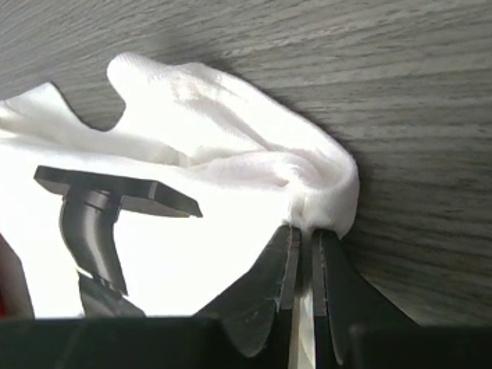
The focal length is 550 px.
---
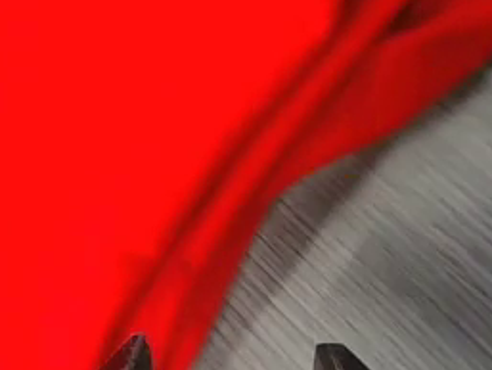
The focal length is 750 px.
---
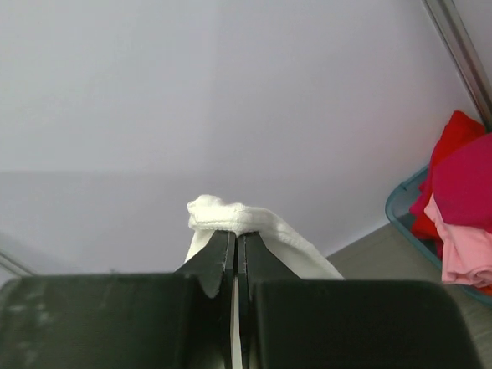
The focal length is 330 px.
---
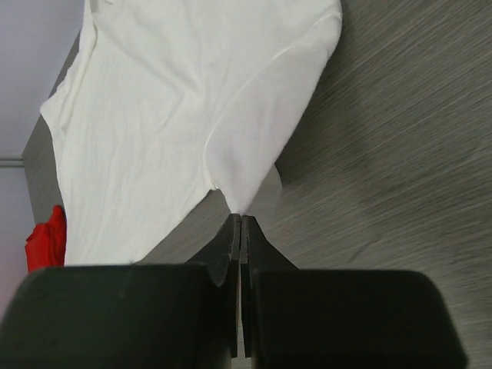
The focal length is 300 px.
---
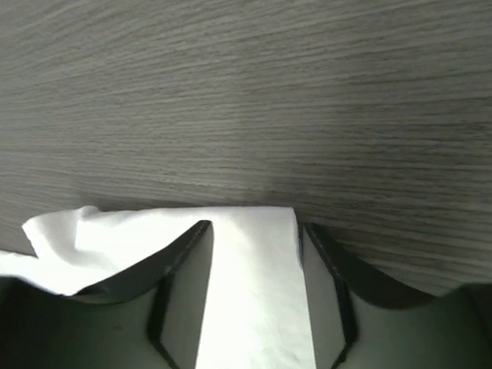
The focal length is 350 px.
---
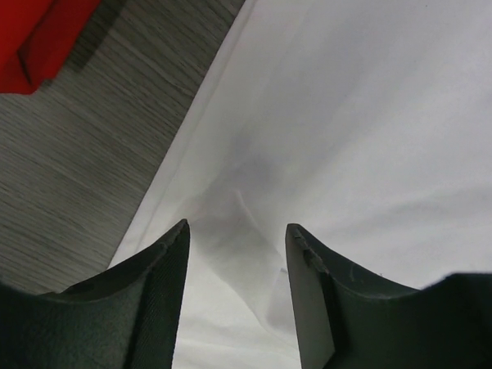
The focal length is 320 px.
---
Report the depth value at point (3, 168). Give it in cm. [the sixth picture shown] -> 14.6 centimeters
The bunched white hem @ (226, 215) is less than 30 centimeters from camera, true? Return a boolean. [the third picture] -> true
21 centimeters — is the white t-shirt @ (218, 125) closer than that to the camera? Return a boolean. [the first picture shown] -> true
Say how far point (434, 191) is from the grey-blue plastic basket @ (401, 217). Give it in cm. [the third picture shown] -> 12.6 centimeters
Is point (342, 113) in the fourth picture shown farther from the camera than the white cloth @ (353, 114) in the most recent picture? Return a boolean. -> true
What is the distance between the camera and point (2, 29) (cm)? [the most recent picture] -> 9.5 centimeters
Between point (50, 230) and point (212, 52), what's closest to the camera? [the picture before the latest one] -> point (212, 52)
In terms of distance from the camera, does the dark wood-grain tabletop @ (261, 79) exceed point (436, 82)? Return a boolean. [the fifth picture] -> true
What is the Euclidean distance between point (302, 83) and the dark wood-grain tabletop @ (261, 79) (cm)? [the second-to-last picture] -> 2.0 centimeters
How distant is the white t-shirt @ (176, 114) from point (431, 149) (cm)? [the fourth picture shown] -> 27.9 centimeters
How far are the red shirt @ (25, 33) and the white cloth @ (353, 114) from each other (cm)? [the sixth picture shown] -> 13.6 centimeters
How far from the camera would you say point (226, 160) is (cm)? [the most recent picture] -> 16.1 centimeters
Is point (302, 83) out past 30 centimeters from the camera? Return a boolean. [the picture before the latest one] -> false
